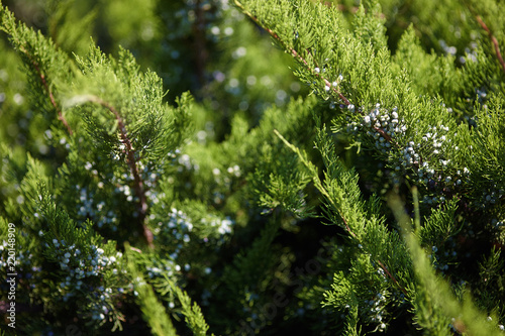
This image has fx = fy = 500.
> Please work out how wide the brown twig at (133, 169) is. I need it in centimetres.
approximately 0.6 centimetres
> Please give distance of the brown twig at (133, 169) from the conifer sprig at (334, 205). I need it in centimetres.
approximately 18.6 centimetres
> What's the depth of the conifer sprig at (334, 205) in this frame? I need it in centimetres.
approximately 40.4 centimetres
